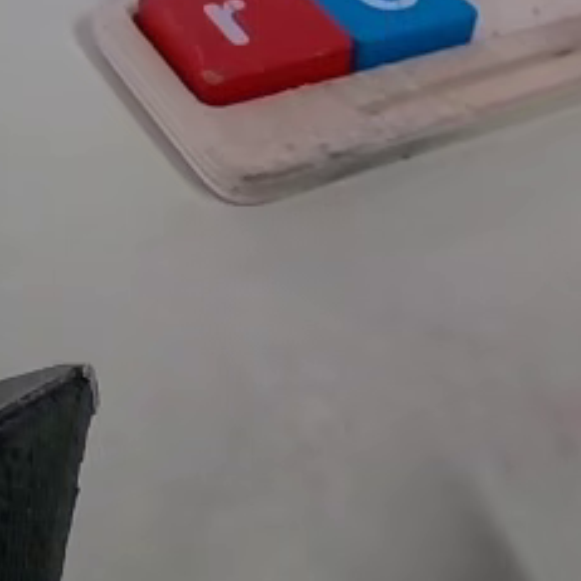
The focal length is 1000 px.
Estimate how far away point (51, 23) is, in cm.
19.4
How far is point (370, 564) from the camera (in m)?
0.13
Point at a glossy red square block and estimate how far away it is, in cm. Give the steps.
Location: (240, 36)
Edges: (161, 52), (328, 15)
Apparent size = √((328 - 161)² + (52 - 15)²) = 171 px
Physical size ≈ 3.4 cm
Distance = focal length × physical size / apparent size = 1000 × 3.4 / 171 = 19.9 cm
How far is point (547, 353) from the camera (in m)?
0.16
